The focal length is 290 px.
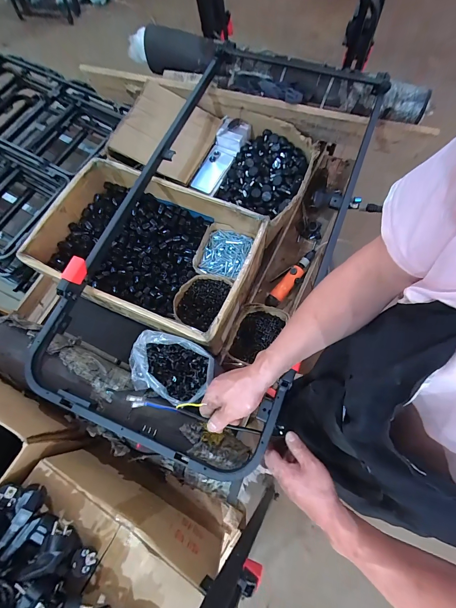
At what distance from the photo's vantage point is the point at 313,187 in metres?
0.964

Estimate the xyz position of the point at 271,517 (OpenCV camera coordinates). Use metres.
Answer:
(0.176, 0.870, 1.195)

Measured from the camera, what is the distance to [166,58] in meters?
1.056

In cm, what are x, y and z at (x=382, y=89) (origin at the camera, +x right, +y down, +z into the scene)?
(40.5, -56.0, 76.8)

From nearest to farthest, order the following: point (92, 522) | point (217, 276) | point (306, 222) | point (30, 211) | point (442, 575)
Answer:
point (442, 575)
point (92, 522)
point (217, 276)
point (306, 222)
point (30, 211)

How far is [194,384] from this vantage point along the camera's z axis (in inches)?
24.08

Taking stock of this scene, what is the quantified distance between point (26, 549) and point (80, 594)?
0.343 feet

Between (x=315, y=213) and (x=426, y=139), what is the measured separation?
0.334 m

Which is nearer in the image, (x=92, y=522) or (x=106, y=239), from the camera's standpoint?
(x=92, y=522)

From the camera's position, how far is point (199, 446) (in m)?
0.539

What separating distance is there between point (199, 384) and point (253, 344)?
8.47 inches

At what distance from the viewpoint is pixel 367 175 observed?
3.401 ft

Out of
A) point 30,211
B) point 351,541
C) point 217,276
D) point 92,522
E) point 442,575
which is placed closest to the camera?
point 442,575

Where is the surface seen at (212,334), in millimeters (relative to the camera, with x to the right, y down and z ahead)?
(-33, 66, 621)

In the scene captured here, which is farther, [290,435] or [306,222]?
[306,222]

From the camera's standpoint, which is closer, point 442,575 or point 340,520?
point 442,575

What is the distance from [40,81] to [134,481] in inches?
91.95

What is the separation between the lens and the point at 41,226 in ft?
2.381

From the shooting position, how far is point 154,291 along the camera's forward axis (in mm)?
811

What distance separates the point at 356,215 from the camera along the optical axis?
0.871m

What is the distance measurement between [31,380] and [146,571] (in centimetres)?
37.7

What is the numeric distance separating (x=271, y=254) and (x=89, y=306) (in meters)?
0.556

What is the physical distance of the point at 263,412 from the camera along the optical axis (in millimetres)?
521
